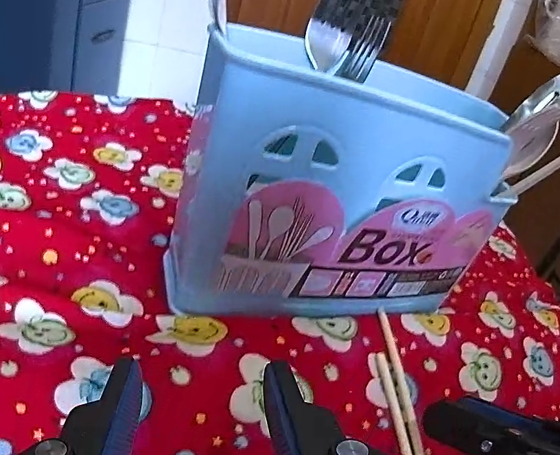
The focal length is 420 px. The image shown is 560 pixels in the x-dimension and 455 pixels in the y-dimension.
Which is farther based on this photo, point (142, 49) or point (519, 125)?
point (142, 49)

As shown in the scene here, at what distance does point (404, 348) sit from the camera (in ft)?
0.77

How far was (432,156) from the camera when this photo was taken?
0.591ft

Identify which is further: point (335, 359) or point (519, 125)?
point (519, 125)

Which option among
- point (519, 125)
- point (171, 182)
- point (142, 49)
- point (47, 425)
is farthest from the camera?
point (142, 49)

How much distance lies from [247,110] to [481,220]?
0.15 meters

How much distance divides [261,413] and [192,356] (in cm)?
4.0

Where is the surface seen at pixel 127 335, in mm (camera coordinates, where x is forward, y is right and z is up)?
(193, -73, -53)

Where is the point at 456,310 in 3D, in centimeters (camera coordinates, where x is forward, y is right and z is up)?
(29.7, 13.5, -5.9)

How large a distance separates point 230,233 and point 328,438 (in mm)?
114

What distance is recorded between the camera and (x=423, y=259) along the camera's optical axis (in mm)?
228

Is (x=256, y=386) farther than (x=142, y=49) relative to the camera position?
No

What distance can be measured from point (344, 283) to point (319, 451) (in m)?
0.15

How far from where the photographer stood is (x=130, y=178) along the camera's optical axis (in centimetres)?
29.9

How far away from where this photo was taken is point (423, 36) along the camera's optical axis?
4.135ft

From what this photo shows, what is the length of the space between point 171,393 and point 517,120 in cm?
25.3

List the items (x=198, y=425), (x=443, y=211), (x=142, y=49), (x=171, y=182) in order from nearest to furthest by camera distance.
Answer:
(x=198, y=425) < (x=443, y=211) < (x=171, y=182) < (x=142, y=49)

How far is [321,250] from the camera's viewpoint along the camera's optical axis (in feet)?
0.66

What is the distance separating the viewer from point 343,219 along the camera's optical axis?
0.620ft

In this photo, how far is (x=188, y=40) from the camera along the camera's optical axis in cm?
130.1

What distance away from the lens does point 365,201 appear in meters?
0.18

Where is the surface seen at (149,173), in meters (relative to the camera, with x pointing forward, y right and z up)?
(0.314, -0.099, 0.042)
